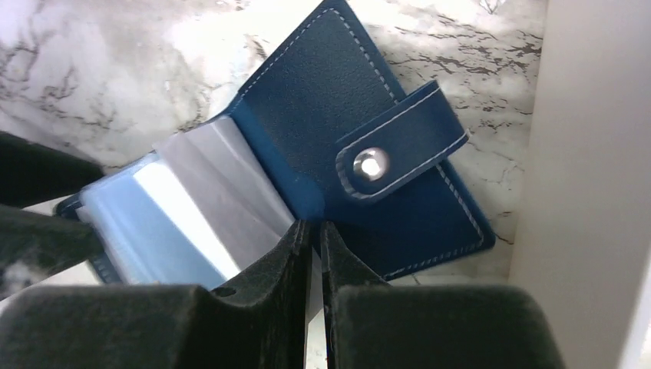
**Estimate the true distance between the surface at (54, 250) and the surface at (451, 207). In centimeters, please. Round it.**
15

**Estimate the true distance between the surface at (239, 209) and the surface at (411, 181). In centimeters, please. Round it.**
7

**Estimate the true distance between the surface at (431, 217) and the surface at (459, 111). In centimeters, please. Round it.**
4

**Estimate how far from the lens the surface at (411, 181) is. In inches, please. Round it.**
5

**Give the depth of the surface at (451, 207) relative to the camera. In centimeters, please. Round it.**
13

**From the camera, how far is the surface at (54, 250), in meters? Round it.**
0.12

